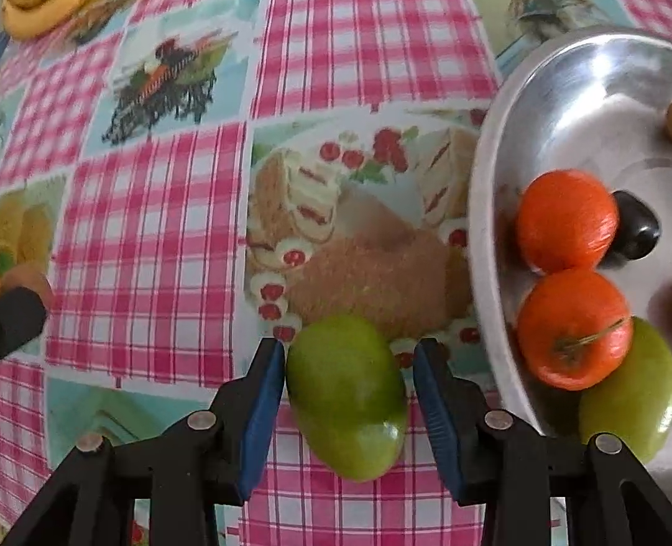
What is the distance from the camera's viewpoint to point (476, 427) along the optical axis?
2.96 inches

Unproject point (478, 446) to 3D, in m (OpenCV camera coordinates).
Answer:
(0.030, 0.038, 0.072)

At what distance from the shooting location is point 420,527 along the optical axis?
115 mm

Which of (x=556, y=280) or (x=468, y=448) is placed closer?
(x=468, y=448)

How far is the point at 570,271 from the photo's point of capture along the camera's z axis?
0.319ft

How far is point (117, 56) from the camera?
0.686 ft

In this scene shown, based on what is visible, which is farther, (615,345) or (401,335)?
(401,335)

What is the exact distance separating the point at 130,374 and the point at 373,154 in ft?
0.47

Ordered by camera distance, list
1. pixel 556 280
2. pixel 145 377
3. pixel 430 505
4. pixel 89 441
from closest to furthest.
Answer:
pixel 89 441
pixel 556 280
pixel 430 505
pixel 145 377

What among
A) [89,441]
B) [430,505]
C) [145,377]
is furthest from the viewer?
[145,377]

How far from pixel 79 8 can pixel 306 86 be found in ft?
1.09

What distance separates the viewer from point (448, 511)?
115 mm

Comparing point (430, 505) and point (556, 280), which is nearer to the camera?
point (556, 280)

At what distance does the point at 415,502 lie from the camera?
11.8 cm

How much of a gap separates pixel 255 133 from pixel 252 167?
1.8 cm

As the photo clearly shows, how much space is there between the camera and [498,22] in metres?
0.16

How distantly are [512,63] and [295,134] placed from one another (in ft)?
0.38

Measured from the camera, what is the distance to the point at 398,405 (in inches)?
4.18

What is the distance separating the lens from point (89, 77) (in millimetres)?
210

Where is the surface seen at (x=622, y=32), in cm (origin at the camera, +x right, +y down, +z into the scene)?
(13.3, -11.0, 11.2)

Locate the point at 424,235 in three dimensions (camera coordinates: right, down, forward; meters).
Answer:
(0.034, -0.014, 0.142)

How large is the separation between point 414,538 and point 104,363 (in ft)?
0.50

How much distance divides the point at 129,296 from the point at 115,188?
6.2cm
